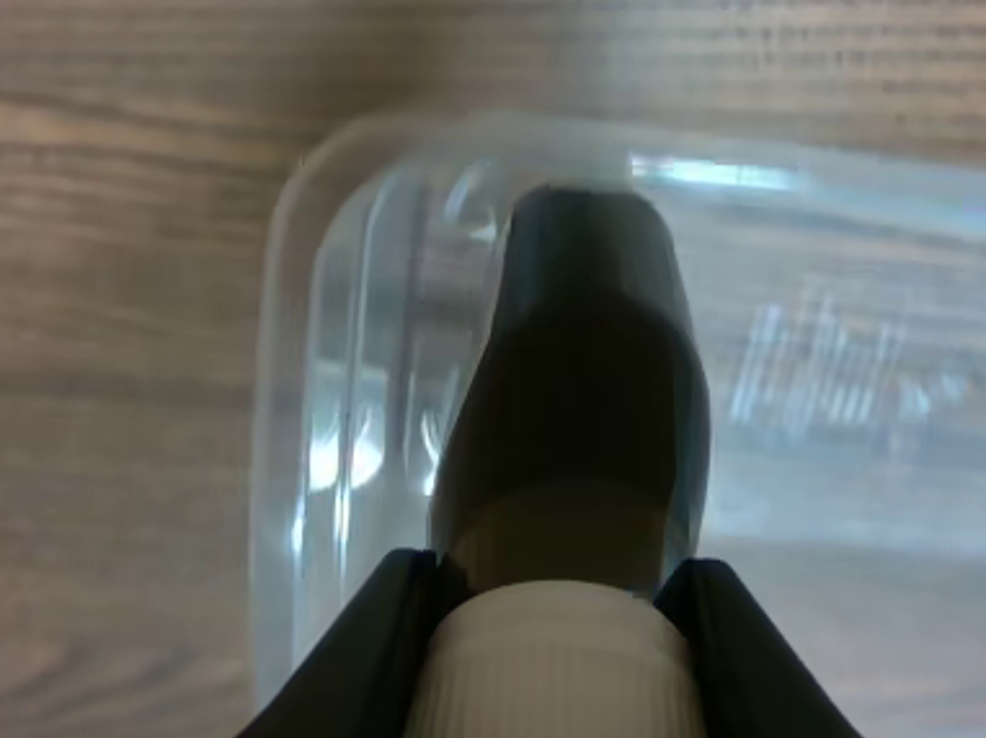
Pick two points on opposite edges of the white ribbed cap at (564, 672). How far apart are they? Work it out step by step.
Actual span: about 2.4 cm
Edge pixels: (422, 672), (687, 672)
Apparent span = 687 - 422 = 265 px
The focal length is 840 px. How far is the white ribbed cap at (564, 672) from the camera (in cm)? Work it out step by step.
Depth = focal length * actual span / apparent span = 840 * 2.4 / 265 = 7.6 cm
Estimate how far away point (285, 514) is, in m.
0.236
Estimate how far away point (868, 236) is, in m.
0.215
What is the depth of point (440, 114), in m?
0.200
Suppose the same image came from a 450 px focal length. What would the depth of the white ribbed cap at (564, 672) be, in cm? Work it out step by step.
Depth = focal length * actual span / apparent span = 450 * 2.4 / 265 = 4.1 cm
